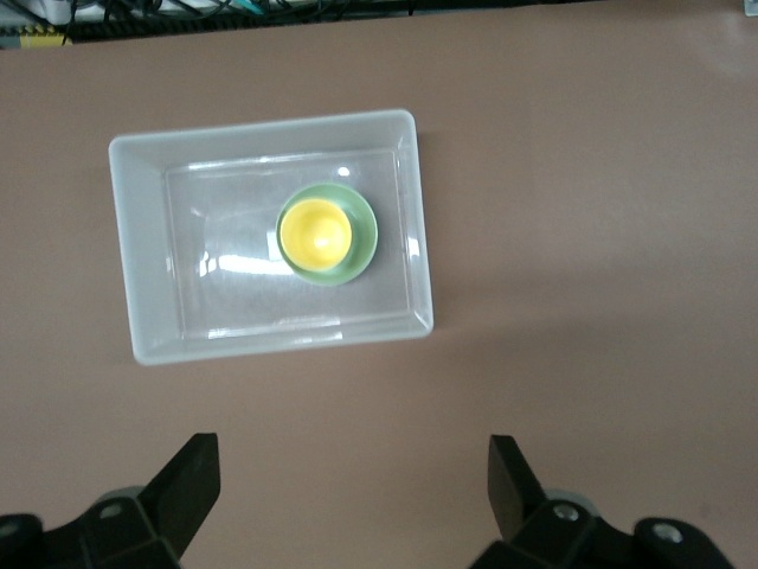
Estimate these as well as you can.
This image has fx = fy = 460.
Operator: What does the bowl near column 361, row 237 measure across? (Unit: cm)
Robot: 12cm.
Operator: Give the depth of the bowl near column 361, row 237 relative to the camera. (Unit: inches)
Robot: 21in.
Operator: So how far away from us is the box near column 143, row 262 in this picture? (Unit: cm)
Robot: 51cm.
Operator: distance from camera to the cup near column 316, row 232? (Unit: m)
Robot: 0.50m.
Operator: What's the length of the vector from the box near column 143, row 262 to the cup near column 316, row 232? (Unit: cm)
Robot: 20cm.
